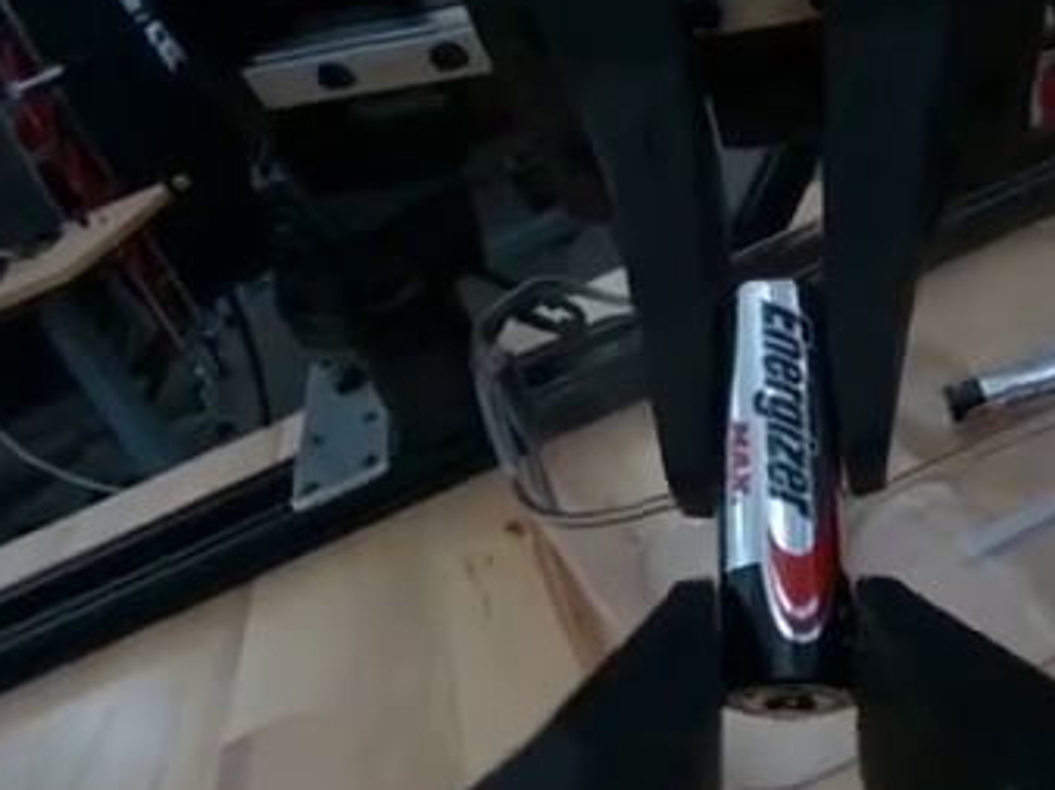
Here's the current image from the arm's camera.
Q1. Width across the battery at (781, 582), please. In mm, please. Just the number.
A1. 12

